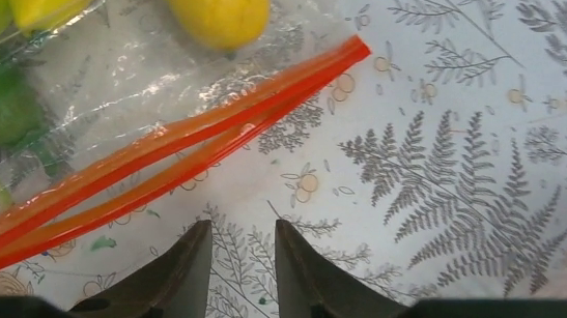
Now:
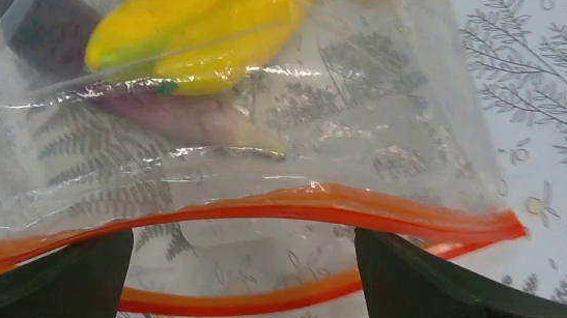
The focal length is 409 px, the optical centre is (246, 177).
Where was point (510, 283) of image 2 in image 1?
[373, 135]
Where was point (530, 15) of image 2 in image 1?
out of view
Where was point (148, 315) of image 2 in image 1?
[47, 252]
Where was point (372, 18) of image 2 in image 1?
out of view
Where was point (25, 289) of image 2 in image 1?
on the gripper
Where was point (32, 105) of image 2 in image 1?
out of view
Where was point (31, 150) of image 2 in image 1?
out of view
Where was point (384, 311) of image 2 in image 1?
on the gripper
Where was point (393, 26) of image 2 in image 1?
out of view
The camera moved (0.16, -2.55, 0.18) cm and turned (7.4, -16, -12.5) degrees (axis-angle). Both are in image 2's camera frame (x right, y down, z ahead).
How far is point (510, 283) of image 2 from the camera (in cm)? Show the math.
Match in image 1: (373, 135)
Lens distortion: small
With the camera's turn undone = (373, 135) rotated by (-7.4, 16, 12.5) degrees = (514, 232)
Shift in y = 232 − 283 = -51 px
Pixels from centre = 232 − 177 = 55 px
Depth = (focal length × move down − pixels from centre × move ahead) / shift = (409 × (-2.55) − 55 × 0.18) / (-51) = (-1042.95 − 9.9) / (-51) = -1052.85 / (-51) = 20.6 cm
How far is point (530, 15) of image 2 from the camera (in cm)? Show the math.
Match in image 1: out of view, so can't triangulate
Depth ≈ 21.4 cm
